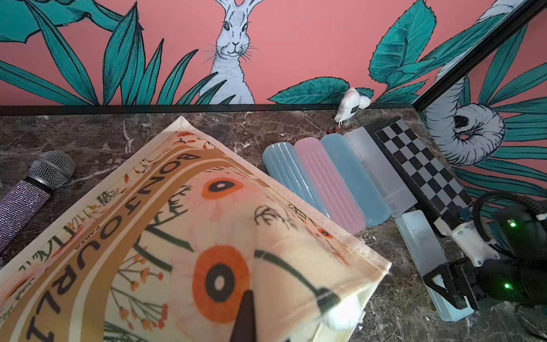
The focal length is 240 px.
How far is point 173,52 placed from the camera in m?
0.42

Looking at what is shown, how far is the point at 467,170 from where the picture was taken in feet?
2.43

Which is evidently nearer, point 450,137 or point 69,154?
point 69,154

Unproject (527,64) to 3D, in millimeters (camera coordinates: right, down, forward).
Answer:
(608, -239, 606)

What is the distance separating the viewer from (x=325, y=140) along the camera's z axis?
22.58 inches

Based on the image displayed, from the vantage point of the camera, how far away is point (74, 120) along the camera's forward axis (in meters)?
0.41

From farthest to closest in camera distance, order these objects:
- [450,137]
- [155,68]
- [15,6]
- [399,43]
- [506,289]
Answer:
[450,137] > [399,43] > [155,68] > [506,289] > [15,6]

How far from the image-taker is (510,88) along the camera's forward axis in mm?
637

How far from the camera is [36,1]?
301mm

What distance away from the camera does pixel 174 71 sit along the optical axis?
458 mm

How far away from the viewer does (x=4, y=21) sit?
0.31 m

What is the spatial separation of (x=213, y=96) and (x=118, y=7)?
9.27 inches

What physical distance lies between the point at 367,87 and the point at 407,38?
142 millimetres

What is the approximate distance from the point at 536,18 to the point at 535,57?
0.269ft

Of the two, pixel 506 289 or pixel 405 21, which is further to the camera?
pixel 405 21

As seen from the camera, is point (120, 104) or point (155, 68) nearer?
point (155, 68)

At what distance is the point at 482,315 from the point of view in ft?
1.69

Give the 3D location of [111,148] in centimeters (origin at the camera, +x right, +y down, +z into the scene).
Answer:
(-29.8, -3.8, 41.4)

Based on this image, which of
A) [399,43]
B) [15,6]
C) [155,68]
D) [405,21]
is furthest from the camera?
[399,43]

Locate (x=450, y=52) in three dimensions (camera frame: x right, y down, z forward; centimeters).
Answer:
(47.9, -30.1, 67.0)

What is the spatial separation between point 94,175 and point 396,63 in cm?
73.5

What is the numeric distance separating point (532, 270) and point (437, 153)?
1.463ft

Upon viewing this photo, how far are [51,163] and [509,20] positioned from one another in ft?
3.28
